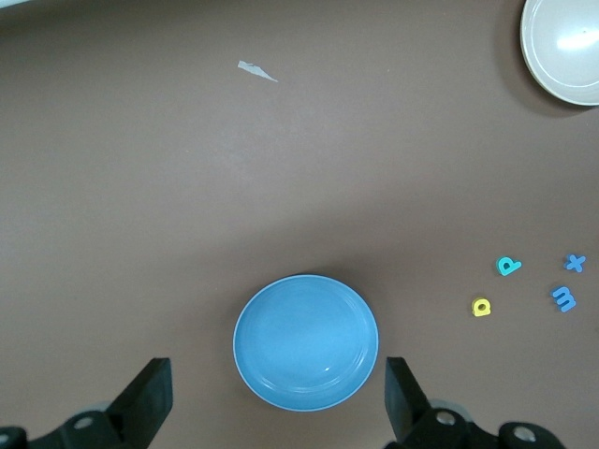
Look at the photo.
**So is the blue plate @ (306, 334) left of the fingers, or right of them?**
Right

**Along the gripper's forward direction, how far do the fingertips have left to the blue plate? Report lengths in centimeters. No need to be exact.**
~34 cm

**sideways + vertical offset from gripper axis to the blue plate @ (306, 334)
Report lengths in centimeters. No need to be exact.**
Right by 2 cm / down by 12 cm

